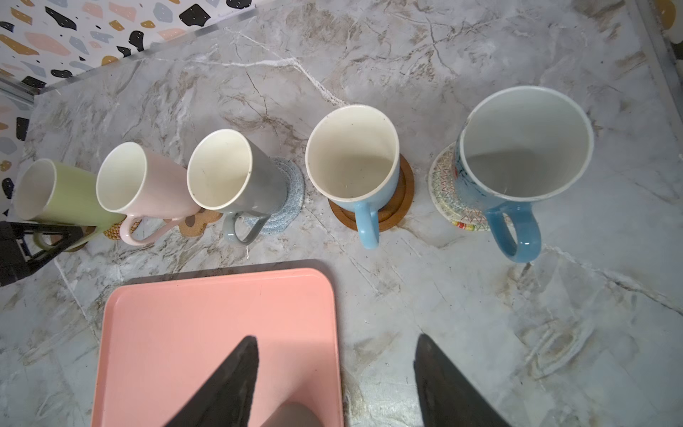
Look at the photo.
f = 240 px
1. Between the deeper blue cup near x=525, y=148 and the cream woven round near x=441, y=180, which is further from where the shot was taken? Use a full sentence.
Between the cream woven round near x=441, y=180 and the deeper blue cup near x=525, y=148, the one lying at greater depth is the cream woven round.
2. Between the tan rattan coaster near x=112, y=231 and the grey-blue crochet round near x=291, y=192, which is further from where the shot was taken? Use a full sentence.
Between the grey-blue crochet round near x=291, y=192 and the tan rattan coaster near x=112, y=231, the one lying at greater depth is the tan rattan coaster.
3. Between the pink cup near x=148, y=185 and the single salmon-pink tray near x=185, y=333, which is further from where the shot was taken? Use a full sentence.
Between the single salmon-pink tray near x=185, y=333 and the pink cup near x=148, y=185, the one lying at greater depth is the single salmon-pink tray.
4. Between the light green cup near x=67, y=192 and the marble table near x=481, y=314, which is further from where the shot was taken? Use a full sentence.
Between the marble table near x=481, y=314 and the light green cup near x=67, y=192, the one lying at greater depth is the light green cup.
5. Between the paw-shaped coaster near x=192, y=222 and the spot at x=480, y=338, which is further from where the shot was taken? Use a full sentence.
Between the spot at x=480, y=338 and the paw-shaped coaster near x=192, y=222, the one lying at greater depth is the paw-shaped coaster near x=192, y=222.
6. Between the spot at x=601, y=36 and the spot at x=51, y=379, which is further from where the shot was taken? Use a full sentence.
Between the spot at x=51, y=379 and the spot at x=601, y=36, the one lying at greater depth is the spot at x=51, y=379.
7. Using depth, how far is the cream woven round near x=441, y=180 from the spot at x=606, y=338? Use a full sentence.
distance from the cream woven round near x=441, y=180 to the spot at x=606, y=338 is roughly 20.0 cm
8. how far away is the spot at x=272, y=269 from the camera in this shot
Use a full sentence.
The distance from the camera to the spot at x=272, y=269 is 32.7 cm.
